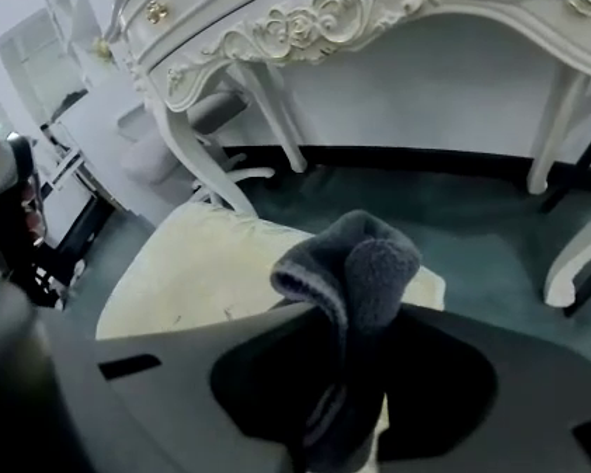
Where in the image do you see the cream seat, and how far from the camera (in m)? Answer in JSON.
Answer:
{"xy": [197, 274], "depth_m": 0.201}

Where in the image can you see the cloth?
(353, 265)

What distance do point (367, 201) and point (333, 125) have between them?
0.32 meters

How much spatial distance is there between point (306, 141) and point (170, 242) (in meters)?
0.77

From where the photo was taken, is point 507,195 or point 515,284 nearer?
point 515,284

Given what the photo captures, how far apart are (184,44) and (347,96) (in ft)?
1.75

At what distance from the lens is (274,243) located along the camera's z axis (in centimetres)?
18.6

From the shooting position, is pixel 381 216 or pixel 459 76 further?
pixel 381 216

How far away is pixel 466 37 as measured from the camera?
0.834 ft

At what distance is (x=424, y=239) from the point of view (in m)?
0.56

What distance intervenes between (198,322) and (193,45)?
34.3 centimetres

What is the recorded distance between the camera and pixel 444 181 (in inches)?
23.75

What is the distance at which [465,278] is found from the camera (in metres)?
0.45

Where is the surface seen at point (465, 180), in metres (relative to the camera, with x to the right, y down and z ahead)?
(0.584, -0.182, 0.563)

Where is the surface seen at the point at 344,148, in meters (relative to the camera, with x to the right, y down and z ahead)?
(0.187, -0.355, 0.785)

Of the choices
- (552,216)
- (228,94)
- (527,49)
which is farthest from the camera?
(228,94)

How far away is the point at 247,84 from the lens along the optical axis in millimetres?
647

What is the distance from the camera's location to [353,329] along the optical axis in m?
0.09

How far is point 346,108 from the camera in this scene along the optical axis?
25.11 inches
